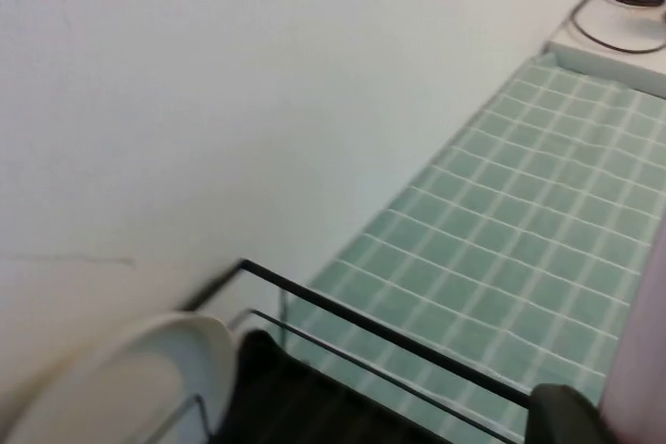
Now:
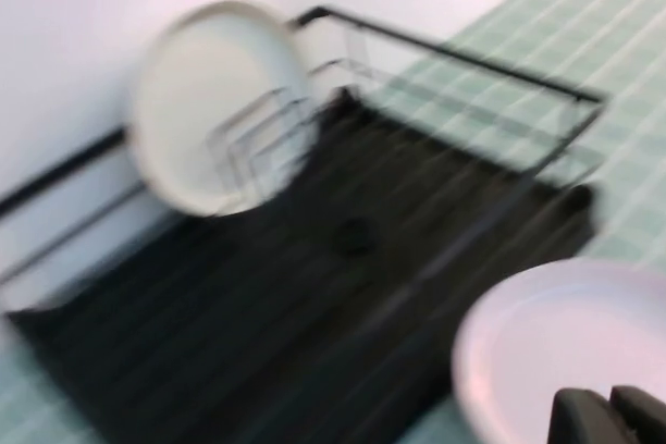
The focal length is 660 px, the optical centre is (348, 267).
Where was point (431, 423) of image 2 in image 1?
out of view
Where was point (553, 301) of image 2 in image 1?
out of view
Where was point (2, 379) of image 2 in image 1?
out of view
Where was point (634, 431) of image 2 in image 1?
on the gripper
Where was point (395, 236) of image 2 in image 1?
out of view
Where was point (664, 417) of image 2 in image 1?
on the gripper
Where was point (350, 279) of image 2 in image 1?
out of view
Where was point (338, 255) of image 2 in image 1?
out of view
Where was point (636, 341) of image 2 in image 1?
out of view
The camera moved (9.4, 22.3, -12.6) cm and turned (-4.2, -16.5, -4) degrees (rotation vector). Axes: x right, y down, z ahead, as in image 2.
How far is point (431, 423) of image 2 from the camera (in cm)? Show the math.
Match in image 1: out of view, so can't triangulate
Depth by eye: about 46.4 cm
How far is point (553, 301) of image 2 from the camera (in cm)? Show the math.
Match in image 1: out of view, so can't triangulate
Depth by eye: about 47.0 cm
